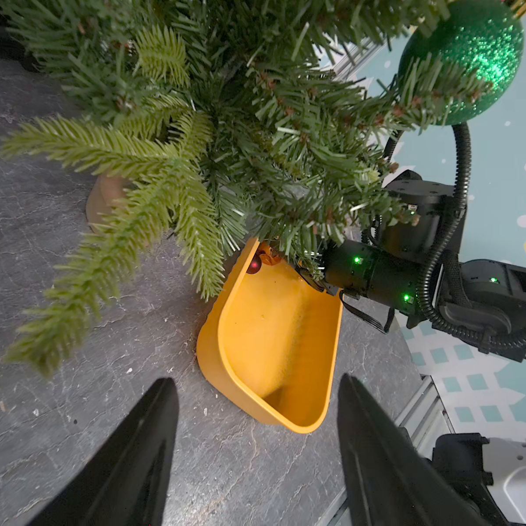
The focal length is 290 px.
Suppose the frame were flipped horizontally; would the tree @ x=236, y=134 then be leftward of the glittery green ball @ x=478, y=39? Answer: no
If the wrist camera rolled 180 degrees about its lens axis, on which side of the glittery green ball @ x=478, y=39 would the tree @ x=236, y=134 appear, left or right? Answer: right
